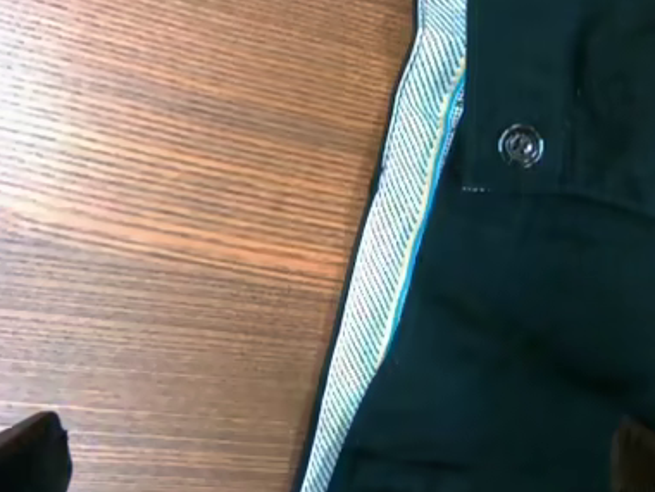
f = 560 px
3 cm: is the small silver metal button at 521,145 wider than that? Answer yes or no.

No

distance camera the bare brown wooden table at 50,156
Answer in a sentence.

The camera sees the bare brown wooden table at 50,156 at a depth of 18 cm.

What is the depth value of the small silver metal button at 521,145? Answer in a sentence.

Measured from the camera, the small silver metal button at 521,145 is 20 cm away.

